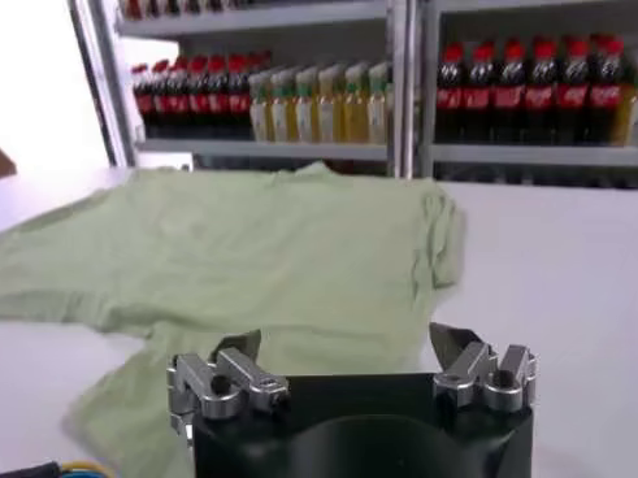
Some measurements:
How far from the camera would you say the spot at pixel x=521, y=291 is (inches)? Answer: Approximately 13.1 inches.
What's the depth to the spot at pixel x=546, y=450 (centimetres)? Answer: 22.0 centimetres or so.
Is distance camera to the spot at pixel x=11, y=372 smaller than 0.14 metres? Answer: no
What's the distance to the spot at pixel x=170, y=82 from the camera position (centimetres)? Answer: 93.0 centimetres or so.
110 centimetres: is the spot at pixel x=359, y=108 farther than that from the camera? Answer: no
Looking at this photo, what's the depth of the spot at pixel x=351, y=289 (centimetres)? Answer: Roughly 36.1 centimetres from the viewpoint.
